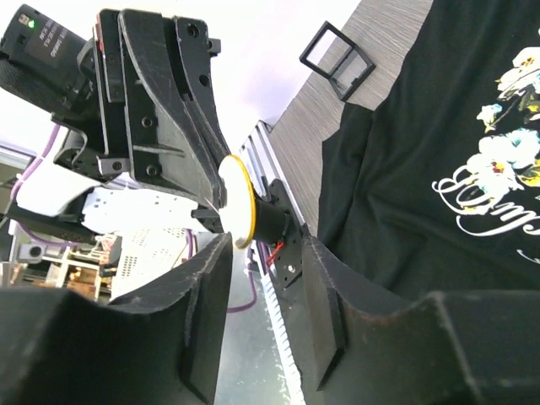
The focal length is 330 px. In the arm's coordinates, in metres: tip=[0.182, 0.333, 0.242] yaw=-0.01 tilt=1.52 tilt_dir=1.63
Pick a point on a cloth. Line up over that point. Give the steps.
Cloth: pixel (430, 198)
Spot straight below the gripper: (491, 322)
Error right in the image ≈ -0.012 m
Error up in the image ≈ 0.125 m
Image right, in the arm's axes = (cos(yaw), sin(yaw)) = (cos(-0.01), sin(-0.01)) = (1.000, -0.010)
Image up, in the arm's axes = (-sin(yaw), cos(yaw)) = (0.010, 1.000)
Move = error right × image right + error up × image up = -0.012 × (1.000, -0.010) + 0.125 × (0.010, 1.000) = (-0.011, 0.125) m
New position = tip + move = (0.182, 0.333) + (-0.011, 0.125) = (0.171, 0.458) m
Length of the move = √((-0.011)² + 0.125²) = 0.125 m
Lined up before moving (within 0.02 m)? 0.125 ≥ 0.02, so no
